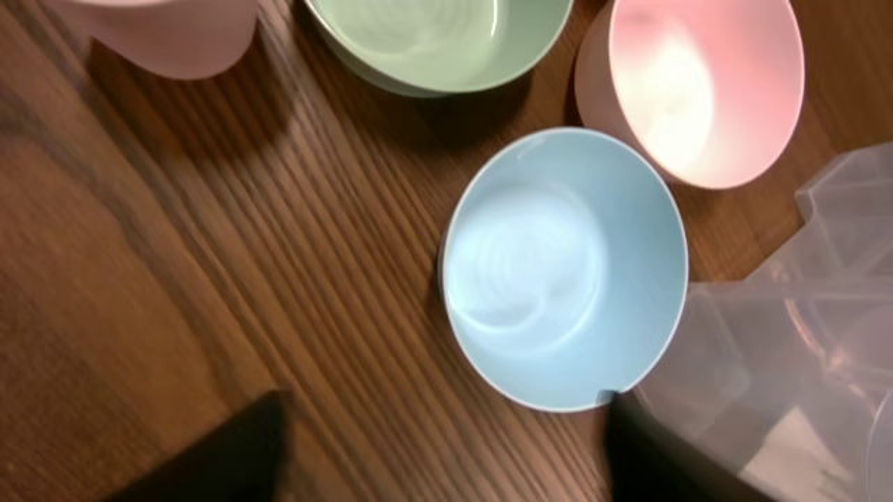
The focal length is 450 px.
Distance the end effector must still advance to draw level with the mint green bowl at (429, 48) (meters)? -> 0.166 m
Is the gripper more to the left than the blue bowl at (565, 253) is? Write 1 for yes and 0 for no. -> 1
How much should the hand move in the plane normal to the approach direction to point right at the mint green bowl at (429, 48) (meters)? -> left 0.008 m; up 0.065 m
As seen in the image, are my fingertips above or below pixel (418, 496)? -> above
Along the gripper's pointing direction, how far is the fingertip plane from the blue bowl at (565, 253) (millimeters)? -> 141 mm
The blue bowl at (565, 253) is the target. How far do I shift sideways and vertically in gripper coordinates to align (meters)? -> right 0.062 m; down 0.032 m
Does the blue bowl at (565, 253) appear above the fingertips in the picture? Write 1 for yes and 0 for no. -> 1
